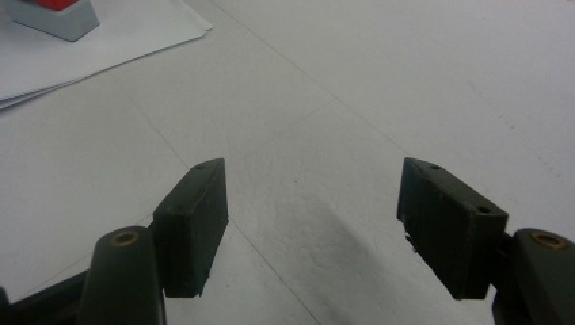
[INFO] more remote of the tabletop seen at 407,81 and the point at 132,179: tabletop seen at 407,81
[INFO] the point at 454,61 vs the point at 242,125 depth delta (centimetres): 5.5
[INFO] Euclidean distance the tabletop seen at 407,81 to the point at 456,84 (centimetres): 3.5
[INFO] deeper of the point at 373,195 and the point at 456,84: point at 456,84
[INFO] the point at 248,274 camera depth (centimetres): 11.3
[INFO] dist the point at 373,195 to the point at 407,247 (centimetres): 2.7
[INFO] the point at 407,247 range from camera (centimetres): 12.7
